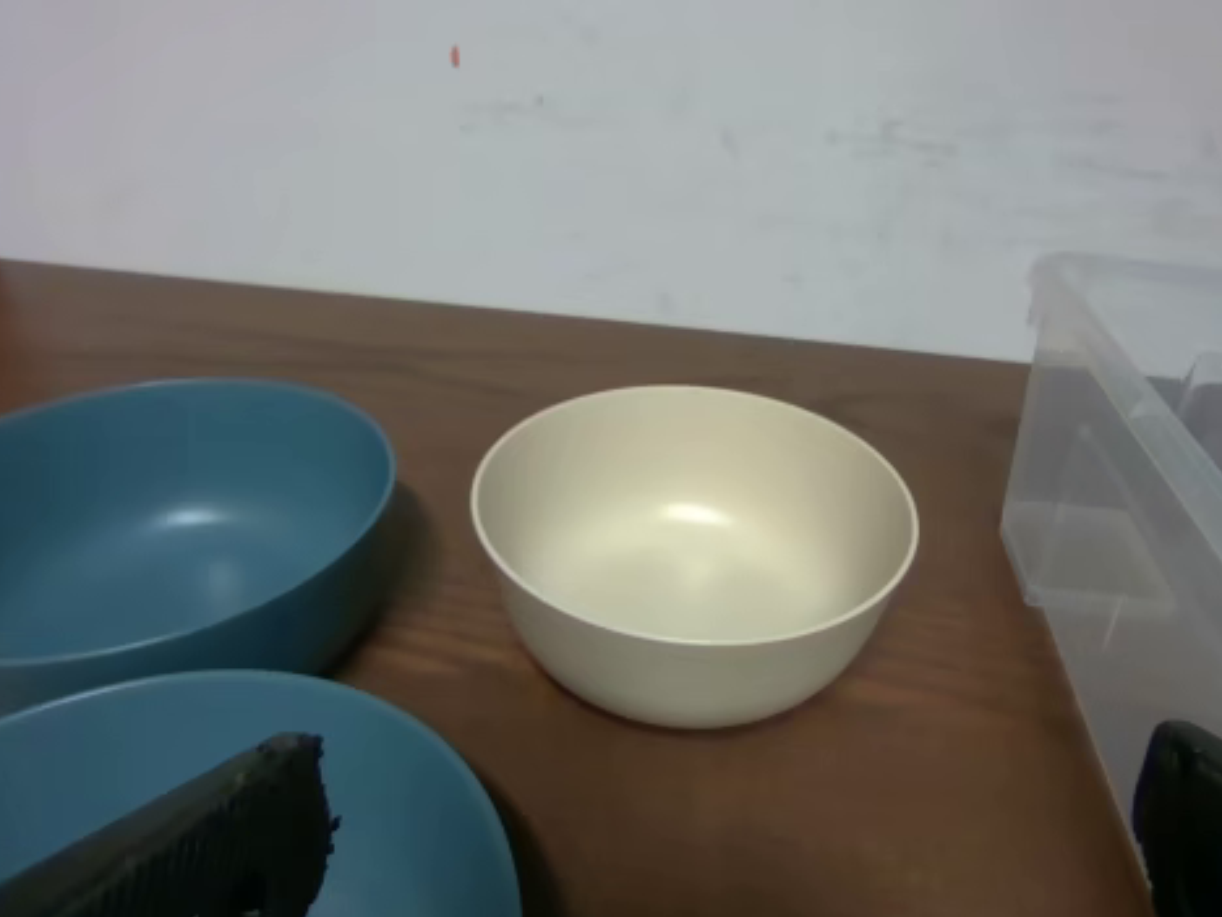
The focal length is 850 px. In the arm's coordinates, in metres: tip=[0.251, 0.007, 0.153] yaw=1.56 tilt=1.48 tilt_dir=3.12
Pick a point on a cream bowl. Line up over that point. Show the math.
Cream bowl: at (695, 521)
Where the gripper would land: below the image
Gap right in the image ≈ 0.007 m
Gap up in the image ≈ 0.256 m
Image right, in the arm's axes = (cos(yaw), sin(yaw)) = (cos(1.56), sin(1.56)) = (0.011, 1.000)
Image up, in the arm's axes = (-sin(yaw), cos(yaw)) = (-1.000, 0.011)
Move = gap right × image right + gap up × image up = 0.007 × (0.011, 1.000) + 0.256 × (-1.000, 0.011) = (-0.256, 0.010) m
Goal = tip + move = (0.251, 0.007) + (-0.256, 0.010) = (-0.005, 0.017) m
Length of the move = √((-0.256)² + 0.010²) = 0.256 m
Lined up before moving (within 0.02 m)? 0.256 ≥ 0.02, so no
